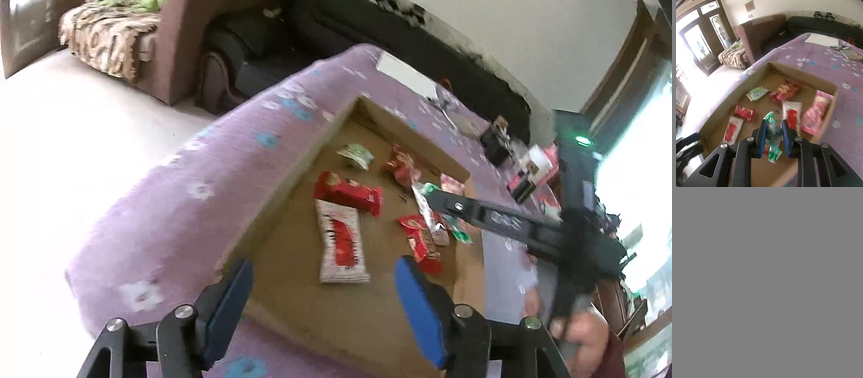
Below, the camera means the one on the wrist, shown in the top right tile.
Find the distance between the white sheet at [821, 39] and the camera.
Roughly 37.8cm.
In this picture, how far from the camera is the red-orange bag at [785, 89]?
I'd say 18.9cm.
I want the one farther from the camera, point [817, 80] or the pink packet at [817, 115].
It would be point [817, 80].
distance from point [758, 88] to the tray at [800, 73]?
Straight line: 10.7cm.
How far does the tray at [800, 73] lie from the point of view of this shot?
The tray at [800, 73] sits about 19.9cm away.
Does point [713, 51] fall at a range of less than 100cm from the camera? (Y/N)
N
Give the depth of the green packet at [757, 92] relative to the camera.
Close to 20.8cm.
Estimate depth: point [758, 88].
Looks like 21.4cm.
